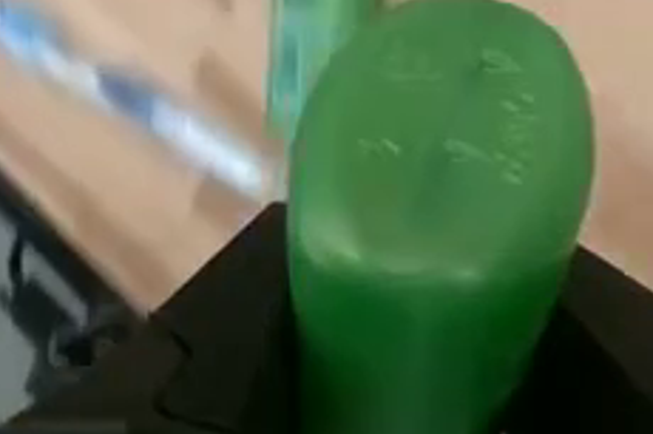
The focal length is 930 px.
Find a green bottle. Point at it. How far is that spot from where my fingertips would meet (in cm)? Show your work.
Where the fingertips would meet: at (397, 245), depth ≈ 10.9 cm
Green bottle: at (441, 163), depth ≈ 7.5 cm
Ahead = object depth - fingertip depth = 7.5 - 10.9 = -3.4 cm
Right of the fingertips ≈ 0.0 cm
Down from the fingertips ≈ -1.2 cm
Total distance = √(ahead² + right² + down²) = √((-3.4)² + 0.0² + (-1.2)²) = 3.6 cm
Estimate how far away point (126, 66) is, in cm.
39.2
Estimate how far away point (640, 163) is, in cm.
28.5
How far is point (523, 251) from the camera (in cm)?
7.3
